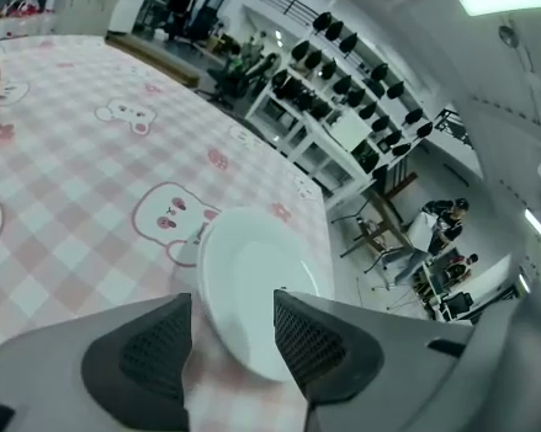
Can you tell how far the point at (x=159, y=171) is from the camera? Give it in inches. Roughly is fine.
The point at (x=159, y=171) sits about 7 in away.
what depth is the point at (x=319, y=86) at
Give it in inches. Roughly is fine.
It's about 79 in away.
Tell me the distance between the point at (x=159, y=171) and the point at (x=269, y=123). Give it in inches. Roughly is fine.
Roughly 114 in.
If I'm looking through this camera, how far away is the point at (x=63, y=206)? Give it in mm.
It's 87 mm away.
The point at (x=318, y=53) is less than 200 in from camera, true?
Yep
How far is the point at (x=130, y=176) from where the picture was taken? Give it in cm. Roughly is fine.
Estimated at 14 cm.
